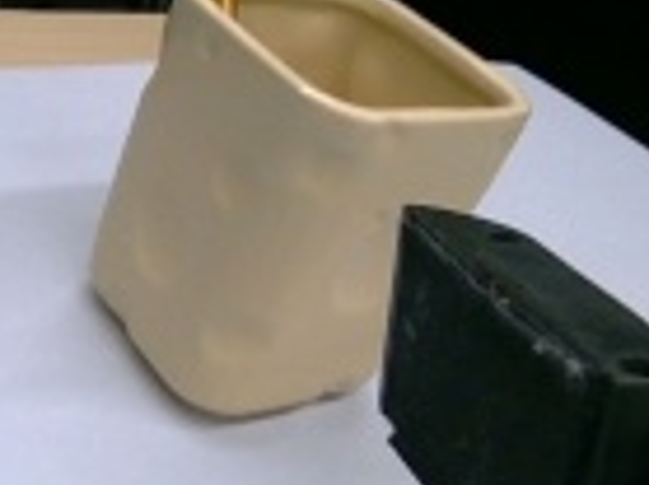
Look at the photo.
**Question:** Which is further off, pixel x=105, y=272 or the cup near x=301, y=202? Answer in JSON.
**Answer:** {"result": "pixel x=105, y=272"}

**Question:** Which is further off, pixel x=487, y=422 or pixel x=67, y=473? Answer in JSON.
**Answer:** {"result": "pixel x=67, y=473"}

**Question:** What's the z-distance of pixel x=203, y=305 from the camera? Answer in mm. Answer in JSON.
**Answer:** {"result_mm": 281}

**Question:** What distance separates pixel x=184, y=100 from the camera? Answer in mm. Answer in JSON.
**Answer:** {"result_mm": 280}

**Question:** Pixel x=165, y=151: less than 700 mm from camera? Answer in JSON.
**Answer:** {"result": true}

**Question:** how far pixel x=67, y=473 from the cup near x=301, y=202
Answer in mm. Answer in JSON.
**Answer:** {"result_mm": 95}

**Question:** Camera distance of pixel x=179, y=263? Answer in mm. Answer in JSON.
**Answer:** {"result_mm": 287}

